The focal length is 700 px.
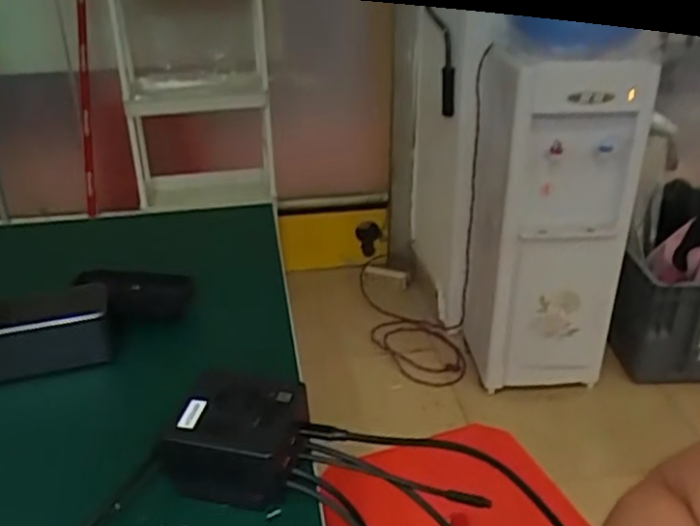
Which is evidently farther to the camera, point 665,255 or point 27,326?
point 665,255

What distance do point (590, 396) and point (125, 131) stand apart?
141.0 cm

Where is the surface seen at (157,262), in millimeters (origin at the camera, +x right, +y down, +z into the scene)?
(-319, -1, 1155)

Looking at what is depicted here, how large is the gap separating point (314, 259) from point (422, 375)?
108.0 cm

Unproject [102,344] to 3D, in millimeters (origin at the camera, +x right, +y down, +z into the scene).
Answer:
(-204, 68, 578)

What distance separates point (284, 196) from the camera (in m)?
2.41

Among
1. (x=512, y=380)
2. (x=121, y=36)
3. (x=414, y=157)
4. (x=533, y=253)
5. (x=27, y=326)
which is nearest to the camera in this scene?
(x=27, y=326)

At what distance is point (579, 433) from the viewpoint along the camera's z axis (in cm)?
187.2

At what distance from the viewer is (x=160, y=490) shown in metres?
0.45

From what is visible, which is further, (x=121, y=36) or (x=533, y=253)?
(x=533, y=253)

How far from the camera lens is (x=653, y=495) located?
14.22 inches

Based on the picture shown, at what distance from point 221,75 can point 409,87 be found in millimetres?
874

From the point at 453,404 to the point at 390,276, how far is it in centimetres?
70.8

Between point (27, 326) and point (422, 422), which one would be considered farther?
point (422, 422)

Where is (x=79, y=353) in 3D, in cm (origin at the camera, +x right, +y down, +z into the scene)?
(-22.2, 7.4, 57.4)

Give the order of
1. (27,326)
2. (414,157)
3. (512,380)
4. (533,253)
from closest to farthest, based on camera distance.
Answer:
(27,326), (533,253), (512,380), (414,157)

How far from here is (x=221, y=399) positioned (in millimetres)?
462

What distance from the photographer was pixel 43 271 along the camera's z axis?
104.2cm

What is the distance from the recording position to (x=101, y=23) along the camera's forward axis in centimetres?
155.0

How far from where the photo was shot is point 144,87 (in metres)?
1.84

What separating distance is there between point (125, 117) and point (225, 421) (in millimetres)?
1480

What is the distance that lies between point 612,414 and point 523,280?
496 mm

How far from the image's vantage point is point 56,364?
1.875 feet
